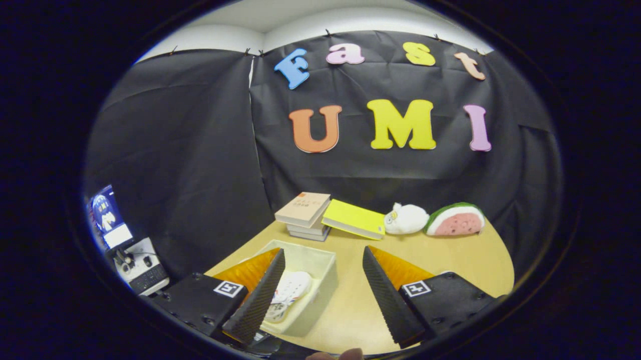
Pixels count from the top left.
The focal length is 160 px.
<question>How far is the white plush toy near (406, 219) located from the watermelon-slice cushion near (455, 220)?</question>
<answer>They're about 23.5 centimetres apart.</answer>
<question>Compute the norm of the vector from the storage box near (310, 285) to the white shoe near (290, 292).</question>
<answer>Approximately 7.5 centimetres.</answer>
<question>Between the storage box near (310, 285) and the spot at pixel (222, 152), what's closest to the camera?</question>
<answer>Should be the storage box near (310, 285).</answer>
